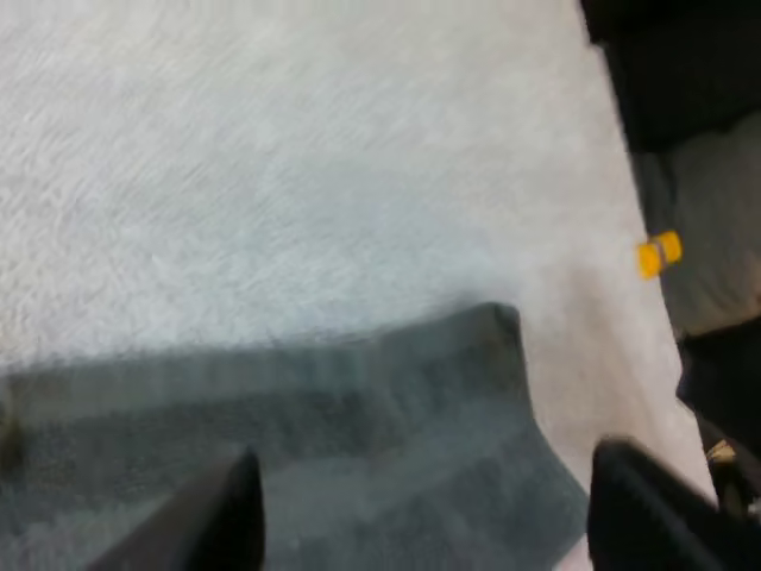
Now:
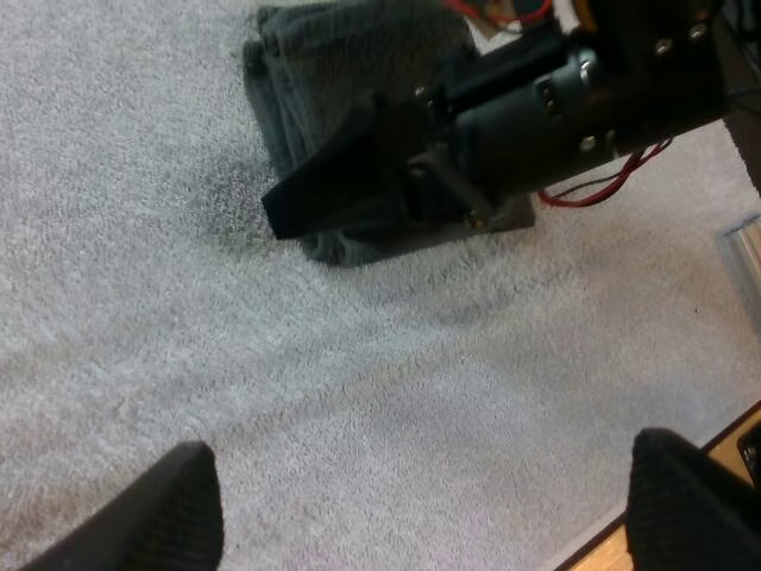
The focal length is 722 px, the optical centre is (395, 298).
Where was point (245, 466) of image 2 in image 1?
out of view
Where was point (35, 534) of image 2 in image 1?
out of view
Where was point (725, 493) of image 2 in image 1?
on the gripper
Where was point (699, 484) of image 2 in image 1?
on the gripper
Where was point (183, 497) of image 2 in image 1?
on the gripper
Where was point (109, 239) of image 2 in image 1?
out of view
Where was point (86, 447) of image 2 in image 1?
out of view
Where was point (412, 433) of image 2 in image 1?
out of view
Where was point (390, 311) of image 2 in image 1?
out of view
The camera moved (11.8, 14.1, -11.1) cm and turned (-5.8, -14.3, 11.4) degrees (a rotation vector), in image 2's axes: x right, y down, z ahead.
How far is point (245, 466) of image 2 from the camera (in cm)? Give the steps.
Match in image 1: out of view, so can't triangulate
Estimated depth ~ 32.6 cm
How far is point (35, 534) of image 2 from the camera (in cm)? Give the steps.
Match in image 1: out of view, so can't triangulate
Estimated depth ~ 27.7 cm
